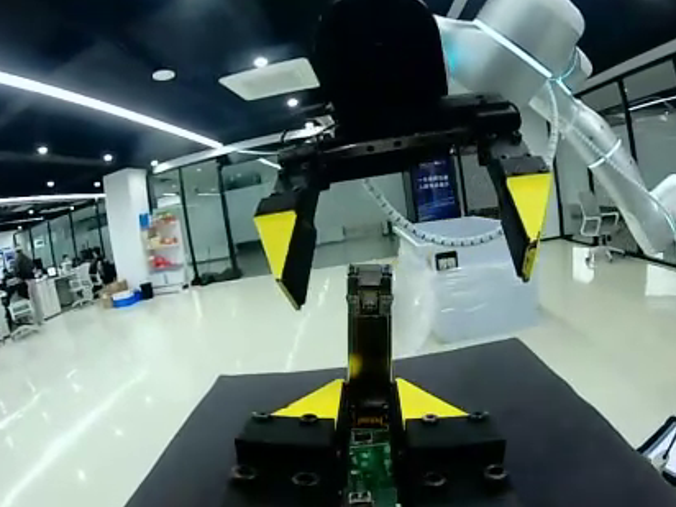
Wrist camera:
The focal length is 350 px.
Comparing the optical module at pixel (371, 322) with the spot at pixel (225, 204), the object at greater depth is the spot at pixel (225, 204).
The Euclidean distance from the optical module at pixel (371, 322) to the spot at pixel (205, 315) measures 4.26 meters.
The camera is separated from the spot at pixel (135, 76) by 2.76 meters.
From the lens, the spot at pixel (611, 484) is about 0.23 meters away.
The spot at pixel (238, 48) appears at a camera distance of 2.82 meters.
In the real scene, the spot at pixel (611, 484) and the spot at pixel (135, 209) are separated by 6.93 meters, point to point.
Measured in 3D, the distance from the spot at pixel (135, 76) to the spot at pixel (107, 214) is 3.69 meters.
